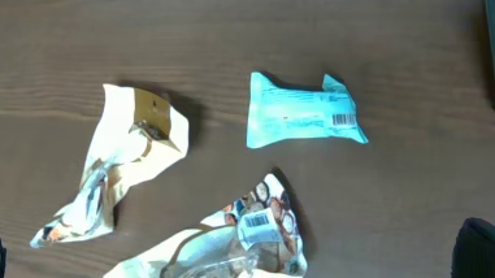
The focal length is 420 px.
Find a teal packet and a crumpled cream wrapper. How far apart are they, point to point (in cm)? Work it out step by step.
Teal packet: pixel (304, 112), depth ≈ 43.7 cm
Crumpled cream wrapper: pixel (124, 163), depth ≈ 47.9 cm
Difference across the image ≈ 20.3 cm
Depth difference = 47.9 − 43.7 = 4.2 cm
Straight-line distance = √(difference across the image² + depth difference²) = √(20.3² + 4.2²) = 20.7 cm
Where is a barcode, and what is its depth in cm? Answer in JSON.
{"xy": [260, 221], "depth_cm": 43.9}
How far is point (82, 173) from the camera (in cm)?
54.1
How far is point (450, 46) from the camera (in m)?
0.456
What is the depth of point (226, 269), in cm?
42.3
